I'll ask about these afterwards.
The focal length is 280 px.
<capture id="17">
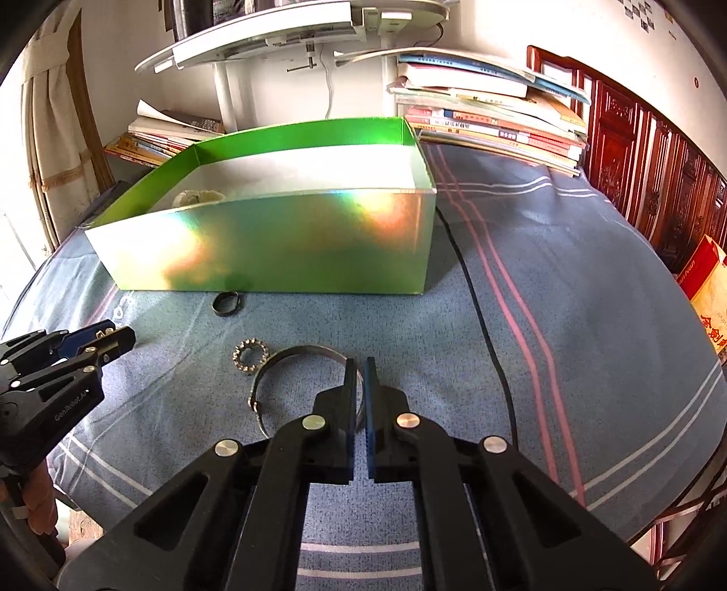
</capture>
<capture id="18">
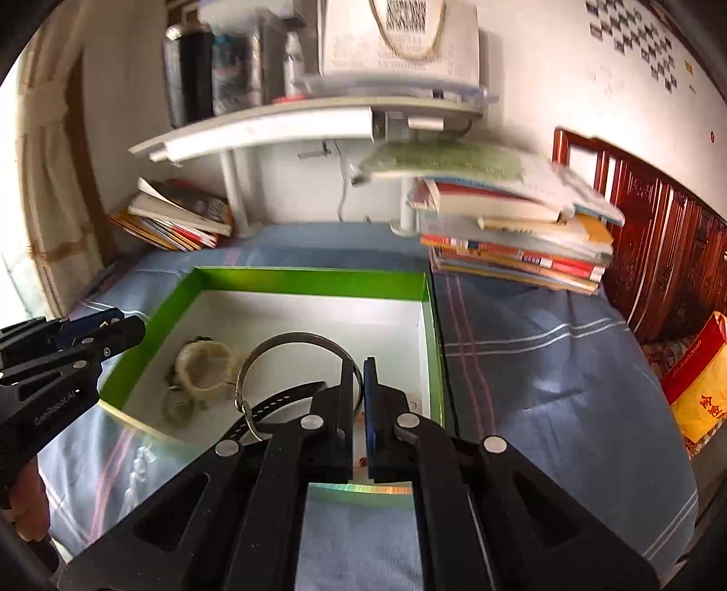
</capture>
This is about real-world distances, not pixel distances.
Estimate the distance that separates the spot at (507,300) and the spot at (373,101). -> 0.280 metres
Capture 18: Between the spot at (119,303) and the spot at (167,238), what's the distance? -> 0.170 metres
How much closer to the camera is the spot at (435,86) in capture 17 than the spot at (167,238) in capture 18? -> 0.172 metres
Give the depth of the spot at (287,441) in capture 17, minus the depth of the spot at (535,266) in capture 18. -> -0.283 metres
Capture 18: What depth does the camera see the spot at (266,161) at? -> 0.523 metres
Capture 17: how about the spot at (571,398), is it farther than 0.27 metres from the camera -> no
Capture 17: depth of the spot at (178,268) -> 0.173 metres
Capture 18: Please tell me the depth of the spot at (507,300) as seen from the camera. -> 0.324 metres
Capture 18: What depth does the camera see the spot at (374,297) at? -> 0.297 metres
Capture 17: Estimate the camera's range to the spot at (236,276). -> 0.175 metres
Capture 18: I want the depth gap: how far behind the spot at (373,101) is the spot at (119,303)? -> 0.149 metres
